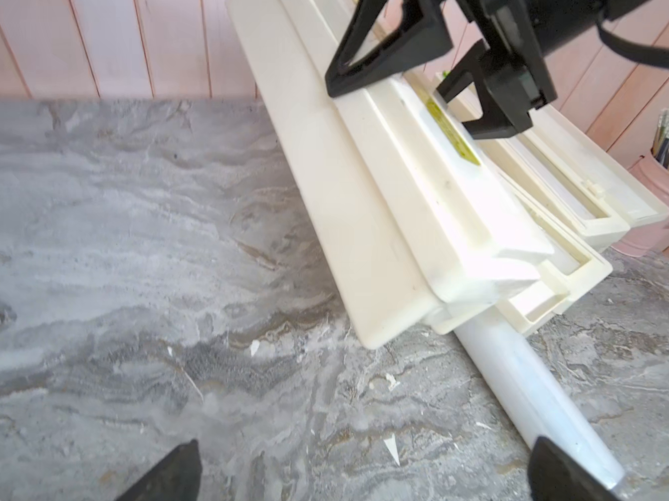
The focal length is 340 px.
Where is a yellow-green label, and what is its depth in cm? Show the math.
Pixel: (436, 112)
Edge pixels: (426, 100), (473, 164)
Apparent size = √((473 − 426)² + (164 − 100)²) = 79 px
Real size ≈ 4.4 cm
Depth = focal length × real size ÷ apparent size = 340 × 4.4 ÷ 79 = 18.9 cm
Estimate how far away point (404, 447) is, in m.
0.25
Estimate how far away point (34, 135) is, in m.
0.36
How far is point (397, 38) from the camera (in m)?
0.15
